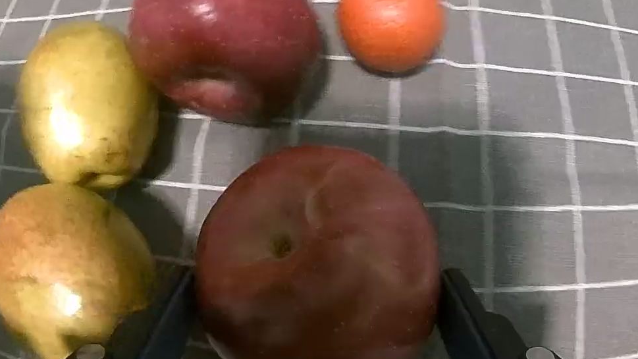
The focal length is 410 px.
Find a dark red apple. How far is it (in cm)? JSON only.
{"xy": [316, 267], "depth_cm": 8.6}
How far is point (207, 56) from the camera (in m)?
0.12
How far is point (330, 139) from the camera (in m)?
0.17
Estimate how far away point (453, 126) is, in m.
0.16
